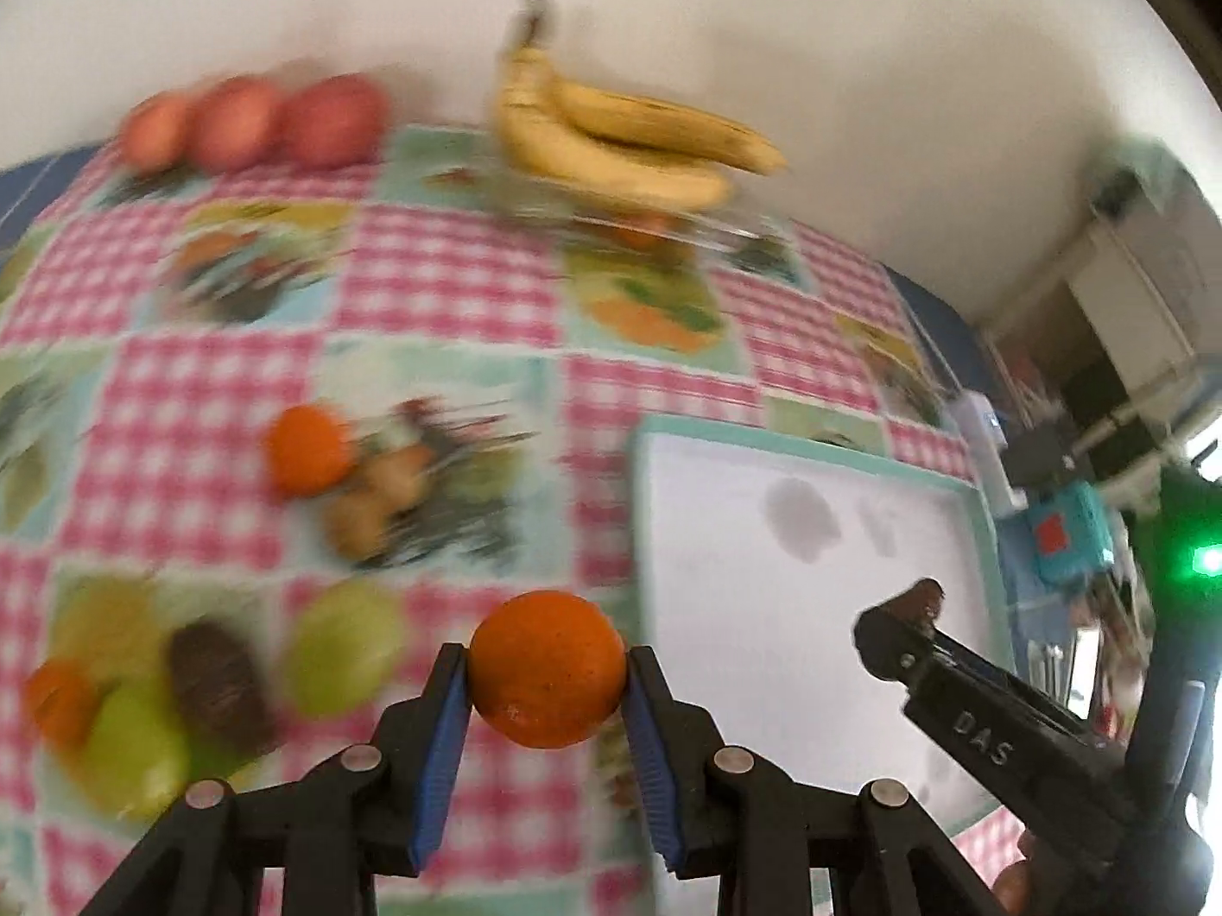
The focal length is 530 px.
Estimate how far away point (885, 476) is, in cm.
28.4
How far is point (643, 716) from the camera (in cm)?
9.4
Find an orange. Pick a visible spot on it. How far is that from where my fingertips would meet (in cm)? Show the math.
Where the fingertips would meet: pixel (538, 657), depth ≈ 13.1 cm
Orange: pixel (547, 660), depth ≈ 10.4 cm
Ahead = object depth − fingertip depth = 10.4 − 13.1 = -2.7 cm
Right of the fingertips ≈ 0.2 cm
Down from the fingertips ≈ -0.6 cm
Total distance = √(ahead² + right² + down²) = √((-2.7)² + 0.2² + (-0.6)²) = 2.8 cm
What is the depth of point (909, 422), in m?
0.331
